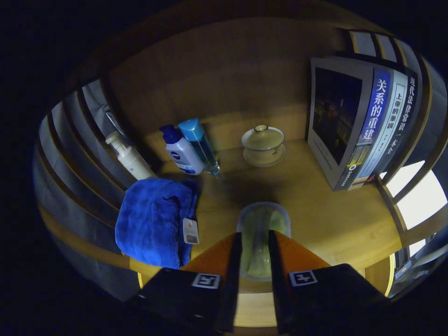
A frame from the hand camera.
(1) Distance of the white pump bottle at (130, 159) from the lens?
[A] 0.07 m
[B] 0.14 m
[C] 0.64 m
[D] 0.30 m
Solution: [D] 0.30 m
(2) At what distance from the camera does the white blue-capped bottle at (182, 152) appear?
[A] 0.30 m
[B] 0.52 m
Solution: [A] 0.30 m
(3) What depth does the camera see the folded blue towel at (152, 224) at?
[A] 0.21 m
[B] 0.13 m
Solution: [A] 0.21 m
(4) Could you estimate how much farther the point at (281, 107) is from the camera than the wooden countertop at (325, 214)?
[A] 0.05 m
[B] 0.09 m
[C] 0.17 m
Solution: [B] 0.09 m
(5) What's the depth of the lidded tea bowl at (263, 146) in this frame?
[A] 0.27 m
[B] 0.13 m
[C] 0.06 m
Solution: [A] 0.27 m
(6) What's the z-distance of the point at (224, 268) from the camera?
[A] 0.04 m
[B] 0.15 m
[C] 0.08 m
Solution: [C] 0.08 m
(7) Check which of the point at (315, 232) and the point at (153, 177) is farther from the camera.
[A] the point at (153, 177)
[B] the point at (315, 232)
Solution: [A] the point at (153, 177)
